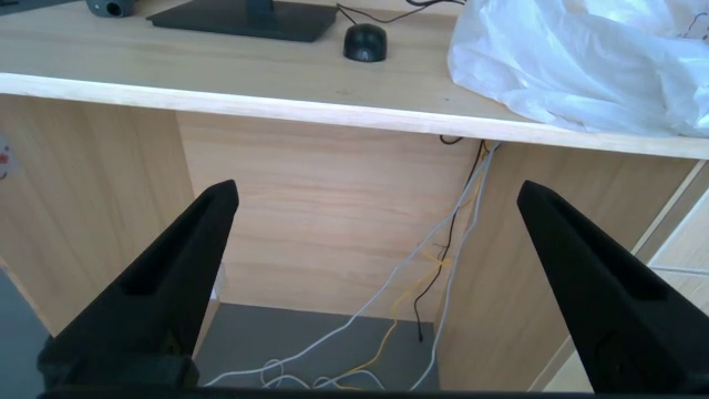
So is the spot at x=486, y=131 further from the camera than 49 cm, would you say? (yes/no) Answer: no
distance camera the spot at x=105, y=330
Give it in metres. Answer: 0.069 m
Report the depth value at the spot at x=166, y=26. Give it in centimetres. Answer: 47.1 cm
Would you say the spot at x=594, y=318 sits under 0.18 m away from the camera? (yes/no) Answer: yes
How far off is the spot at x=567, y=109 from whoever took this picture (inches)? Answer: 11.0 in
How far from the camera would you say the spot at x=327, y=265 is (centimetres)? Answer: 104.8 cm
